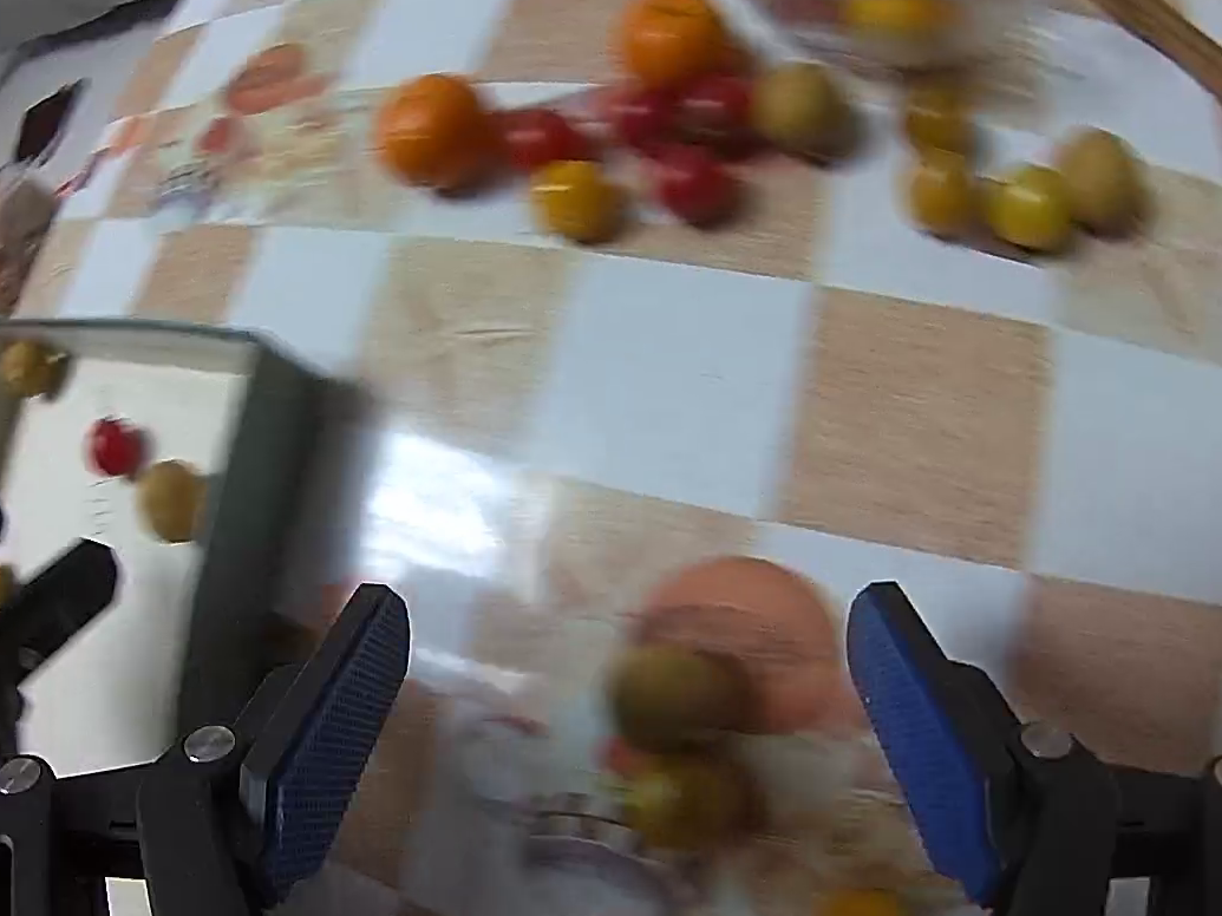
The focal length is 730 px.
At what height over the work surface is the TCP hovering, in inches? 1.7 inches
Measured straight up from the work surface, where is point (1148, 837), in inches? 3.5 inches
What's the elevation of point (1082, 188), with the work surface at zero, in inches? 0.6 inches
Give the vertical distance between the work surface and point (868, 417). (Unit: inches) 0.0 inches
